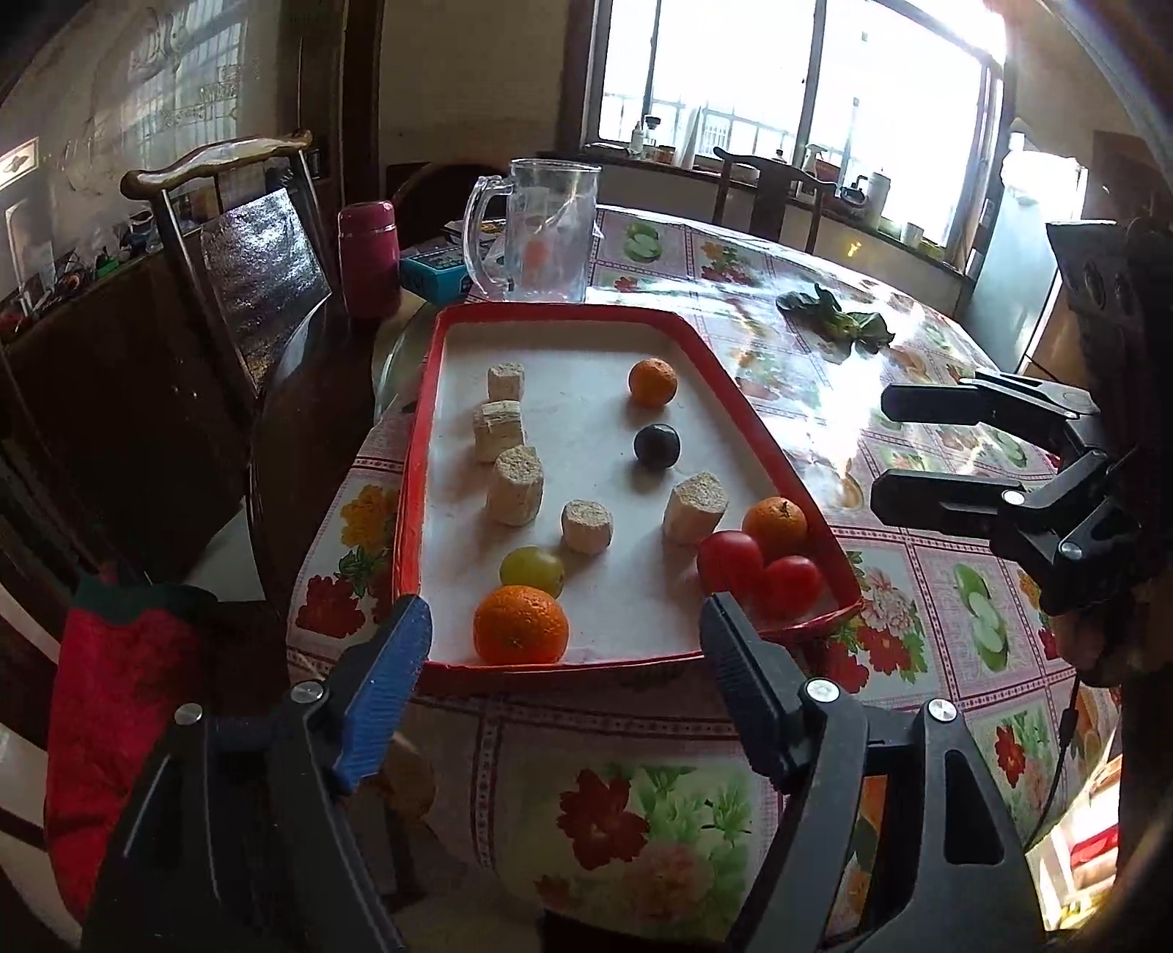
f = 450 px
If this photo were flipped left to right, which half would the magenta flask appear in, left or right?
Right
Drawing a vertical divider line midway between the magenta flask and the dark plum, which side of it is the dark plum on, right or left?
Right
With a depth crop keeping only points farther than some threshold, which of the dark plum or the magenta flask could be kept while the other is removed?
The magenta flask
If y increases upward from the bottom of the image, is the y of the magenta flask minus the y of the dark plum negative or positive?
Positive
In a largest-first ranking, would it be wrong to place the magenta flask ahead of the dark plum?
No
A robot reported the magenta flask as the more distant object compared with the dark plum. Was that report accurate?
Yes
